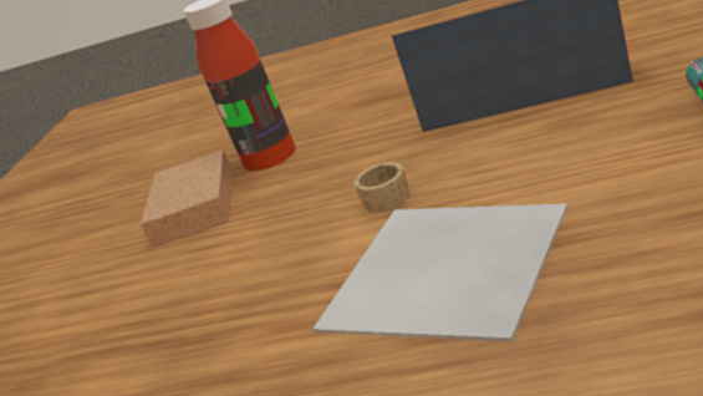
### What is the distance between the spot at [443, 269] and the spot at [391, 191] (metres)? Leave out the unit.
0.08

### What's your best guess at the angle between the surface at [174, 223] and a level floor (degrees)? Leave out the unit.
90

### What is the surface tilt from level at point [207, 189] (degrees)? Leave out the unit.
0

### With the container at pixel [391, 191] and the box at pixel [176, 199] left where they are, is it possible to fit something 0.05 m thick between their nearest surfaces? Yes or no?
Yes

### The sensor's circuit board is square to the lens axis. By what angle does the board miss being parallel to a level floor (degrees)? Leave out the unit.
63

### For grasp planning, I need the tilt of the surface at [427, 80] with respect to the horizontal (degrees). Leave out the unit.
90

